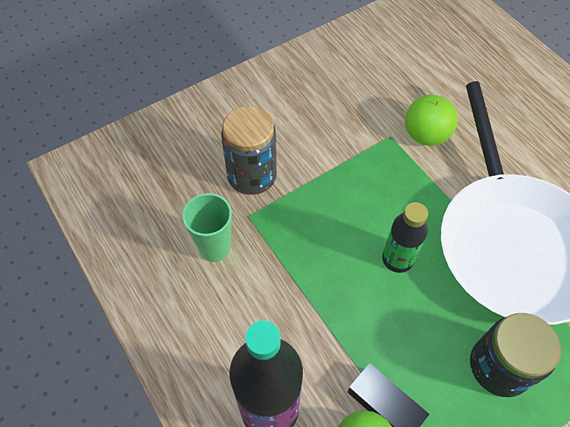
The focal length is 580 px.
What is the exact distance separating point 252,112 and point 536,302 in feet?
1.609

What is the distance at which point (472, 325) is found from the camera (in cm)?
81.6

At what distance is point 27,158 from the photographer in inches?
69.43

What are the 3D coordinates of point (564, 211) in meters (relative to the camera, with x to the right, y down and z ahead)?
(0.424, -0.003, 0.881)

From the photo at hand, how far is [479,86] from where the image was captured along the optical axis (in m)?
0.941

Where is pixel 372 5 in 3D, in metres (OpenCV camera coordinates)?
(0.173, -0.411, 1.144)

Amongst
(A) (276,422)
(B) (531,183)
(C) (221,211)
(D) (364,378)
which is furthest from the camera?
(B) (531,183)

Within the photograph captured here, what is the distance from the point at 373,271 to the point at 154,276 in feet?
1.057

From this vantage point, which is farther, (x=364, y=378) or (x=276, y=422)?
(x=364, y=378)

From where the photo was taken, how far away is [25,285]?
5.110 ft

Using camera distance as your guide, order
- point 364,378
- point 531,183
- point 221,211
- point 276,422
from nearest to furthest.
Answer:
1. point 276,422
2. point 364,378
3. point 221,211
4. point 531,183

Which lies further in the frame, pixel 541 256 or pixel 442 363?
pixel 541 256

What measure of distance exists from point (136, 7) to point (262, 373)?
73.33 inches

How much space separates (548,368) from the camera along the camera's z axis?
0.680 metres

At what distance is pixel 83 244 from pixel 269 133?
33.2 cm

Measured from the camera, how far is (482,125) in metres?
0.918

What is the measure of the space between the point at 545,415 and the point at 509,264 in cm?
21.5

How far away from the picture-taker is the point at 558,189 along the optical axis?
876 millimetres

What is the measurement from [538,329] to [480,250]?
0.187m

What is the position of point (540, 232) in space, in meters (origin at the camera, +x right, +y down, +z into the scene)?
(0.390, 0.029, 0.885)

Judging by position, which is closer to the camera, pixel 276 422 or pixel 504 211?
pixel 276 422

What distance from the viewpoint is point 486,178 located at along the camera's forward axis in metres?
0.884

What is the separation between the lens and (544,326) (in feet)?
2.317
